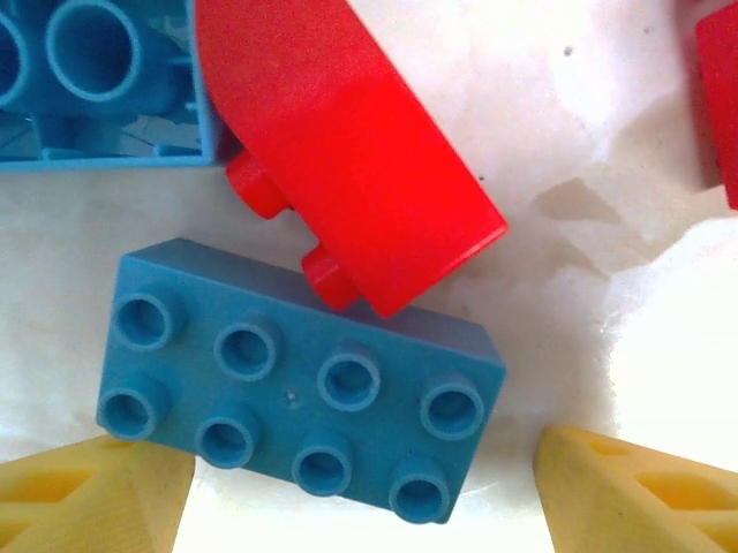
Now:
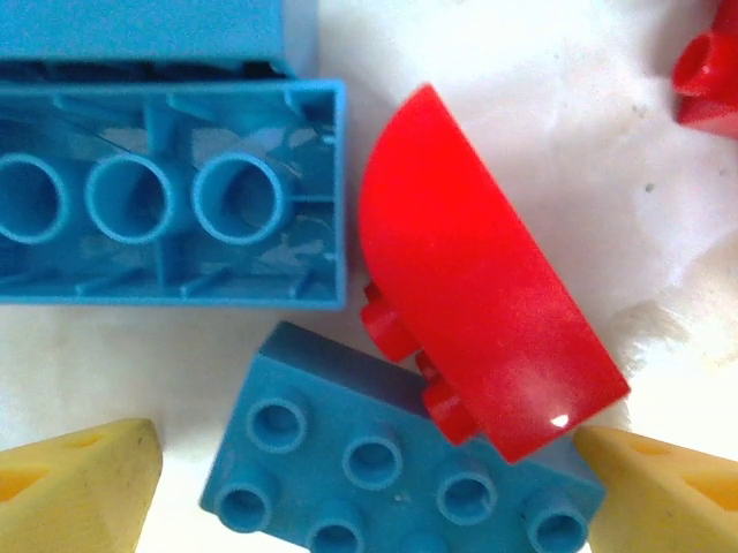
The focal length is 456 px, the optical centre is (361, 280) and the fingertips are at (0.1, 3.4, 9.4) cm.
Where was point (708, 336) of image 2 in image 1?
[641, 216]
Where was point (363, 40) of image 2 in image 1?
out of view
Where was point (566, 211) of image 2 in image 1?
[478, 84]
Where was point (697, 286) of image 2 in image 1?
[625, 160]
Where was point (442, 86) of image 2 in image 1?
out of view
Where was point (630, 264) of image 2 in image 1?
[551, 139]
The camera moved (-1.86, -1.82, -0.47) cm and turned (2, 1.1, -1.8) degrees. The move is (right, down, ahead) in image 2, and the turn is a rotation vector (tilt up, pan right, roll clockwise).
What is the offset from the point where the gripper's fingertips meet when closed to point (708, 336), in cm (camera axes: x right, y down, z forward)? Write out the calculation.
Same point in image 1: (641, 216)
Lens distortion: small
With the camera's turn undone = (641, 216) rotated by (-2, -1.1, 1.8) degrees = (630, 241)
Disparity in y = 241 - 336 = -95 px
Pixels from centre = 241 - 280 = -39 px
Depth = (focal length * move down - pixels from centre * move ahead) / disparity = (456 * (-1.82) - (-39) * (-0.47)) / (-95) = (-829.92 - 18.33) / (-95) = -848.25 / (-95) = 8.9 cm
Right of the camera = (x - centre x) * depth / focal length = (708 - 361) * 8.9 / 456 = 6.8 cm
Down from the camera = (y - centre y) * depth / focal length = (336 - 280) * 8.9 / 456 = 1.1 cm
From the fingertips = (right, down, depth) - fingertips = (6.8, 1.1, 8.9) - (0.1, 3.4, 9.4) = (6.7, -2.3, -0.5) cm
If I closed now, would that point be between the fingertips? no
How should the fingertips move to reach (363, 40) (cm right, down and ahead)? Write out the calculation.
Same point in image 1: out of view, so can't triangulate
Estimated depth ~ 8.1 cm
Right of the camera = (x - centre x) * depth / focal length = (363 - 361) * 8.1 / 456 = 0.0 cm
Down from the camera = (y - centre y) * depth / focal length = (40 - 280) * 8.1 / 456 = -4.3 cm
From the fingertips = (right, down, depth) - fingertips = (0.0, -4.3, 8.1) - (0.1, 3.4, 9.4) = (-0.1, -7.7, -1.3) cm
If I closed now, would that point be between the fingertips? no
